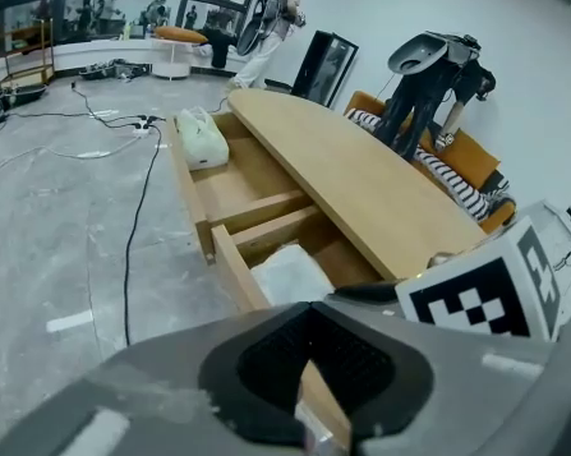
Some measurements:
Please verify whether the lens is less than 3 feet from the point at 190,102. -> No
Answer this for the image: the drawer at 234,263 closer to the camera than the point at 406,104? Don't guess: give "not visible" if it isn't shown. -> Yes
